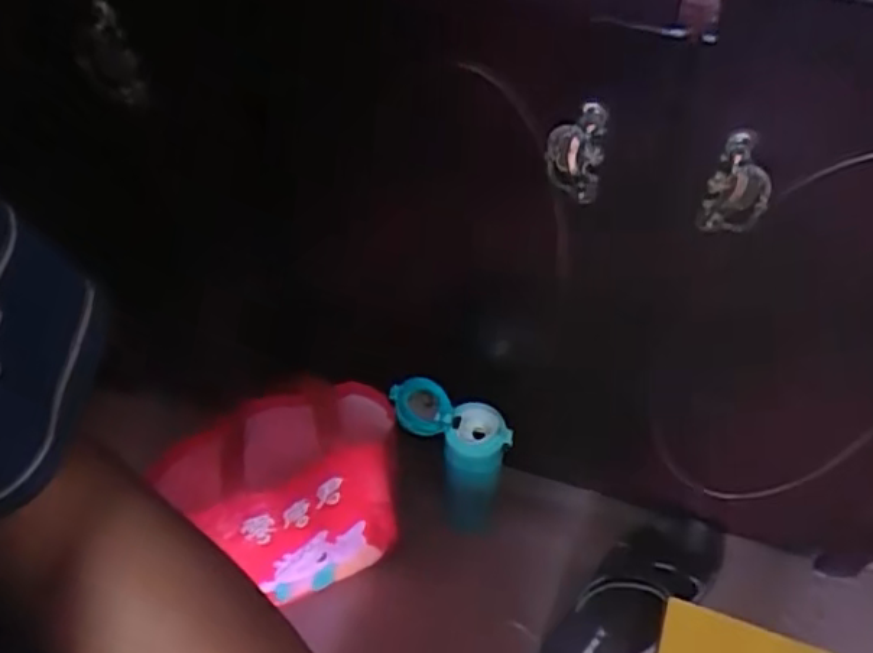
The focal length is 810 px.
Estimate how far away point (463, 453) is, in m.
0.871
